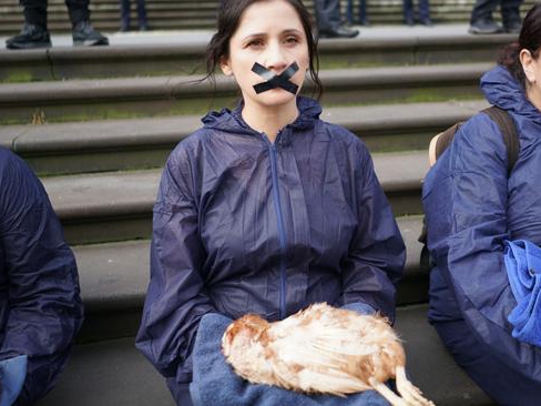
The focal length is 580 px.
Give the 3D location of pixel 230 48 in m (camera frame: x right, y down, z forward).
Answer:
(-0.11, -0.44, 1.67)

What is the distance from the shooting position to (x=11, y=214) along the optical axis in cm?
167

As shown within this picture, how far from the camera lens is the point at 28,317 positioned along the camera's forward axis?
5.60ft

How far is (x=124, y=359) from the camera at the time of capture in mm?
2183

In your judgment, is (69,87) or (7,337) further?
(69,87)

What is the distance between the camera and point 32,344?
1.67 metres

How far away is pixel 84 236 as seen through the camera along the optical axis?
2.64 metres

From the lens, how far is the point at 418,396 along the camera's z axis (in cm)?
124

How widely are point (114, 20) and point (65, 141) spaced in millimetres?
6753

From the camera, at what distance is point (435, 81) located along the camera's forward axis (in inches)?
144

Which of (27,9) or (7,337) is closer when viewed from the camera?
(7,337)

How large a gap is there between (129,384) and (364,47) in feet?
9.07

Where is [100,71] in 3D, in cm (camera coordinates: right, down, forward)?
(-106, -82, 370)

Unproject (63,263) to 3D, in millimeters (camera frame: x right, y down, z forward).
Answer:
(-617, 181, 1770)

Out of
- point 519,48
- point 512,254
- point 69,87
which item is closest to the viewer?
point 512,254

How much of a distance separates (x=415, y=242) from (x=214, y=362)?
1411mm

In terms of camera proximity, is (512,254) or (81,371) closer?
(512,254)

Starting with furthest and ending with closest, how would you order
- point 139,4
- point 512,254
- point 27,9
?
point 139,4
point 27,9
point 512,254

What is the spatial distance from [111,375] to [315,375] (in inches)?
42.4

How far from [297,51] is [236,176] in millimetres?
391

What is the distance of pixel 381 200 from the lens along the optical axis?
1.74 metres

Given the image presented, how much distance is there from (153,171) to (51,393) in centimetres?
132

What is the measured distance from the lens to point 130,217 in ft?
8.65
